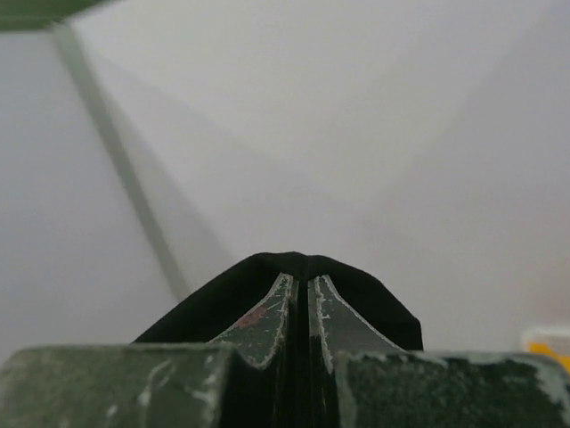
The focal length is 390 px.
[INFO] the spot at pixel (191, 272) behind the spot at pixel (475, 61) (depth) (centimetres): 57
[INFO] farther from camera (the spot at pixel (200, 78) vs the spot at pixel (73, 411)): spot at pixel (200, 78)
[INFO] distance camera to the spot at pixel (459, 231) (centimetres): 74
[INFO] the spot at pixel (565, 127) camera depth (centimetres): 58
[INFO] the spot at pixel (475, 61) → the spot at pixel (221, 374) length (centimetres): 70
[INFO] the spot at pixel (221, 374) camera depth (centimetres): 4
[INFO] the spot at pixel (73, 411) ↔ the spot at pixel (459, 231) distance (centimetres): 80
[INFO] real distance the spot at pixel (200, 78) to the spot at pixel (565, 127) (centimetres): 70
